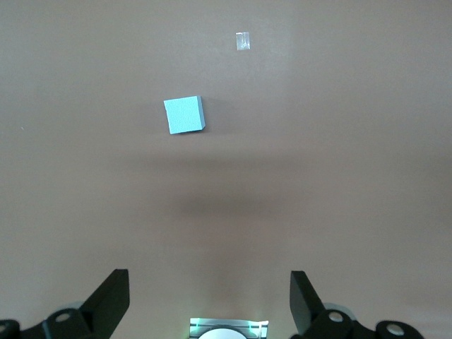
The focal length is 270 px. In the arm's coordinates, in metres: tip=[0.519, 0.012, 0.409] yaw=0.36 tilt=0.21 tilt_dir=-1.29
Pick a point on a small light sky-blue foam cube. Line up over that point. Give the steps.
Small light sky-blue foam cube: pixel (184, 111)
Spot straight below the gripper: (226, 143)
Gap right in the picture ≈ -0.073 m
Gap up in the picture ≈ 0.070 m
Picture right, in the arm's axes = (cos(yaw), sin(yaw)) = (cos(0.36), sin(0.36)) = (0.936, 0.352)
Picture up, in the arm's axes = (-sin(yaw), cos(yaw)) = (-0.352, 0.936)
Move = gap right × picture right + gap up × picture up = -0.073 × (0.936, 0.352) + 0.070 × (-0.352, 0.936) = (-0.093, 0.040) m
Target = tip + move = (0.519, 0.012) + (-0.093, 0.040) = (0.426, 0.052) m
Length of the move = √((-0.093)² + 0.040²) = 0.101 m
Lined up before moving (within 0.02 m)? 0.101 ≥ 0.02, so no
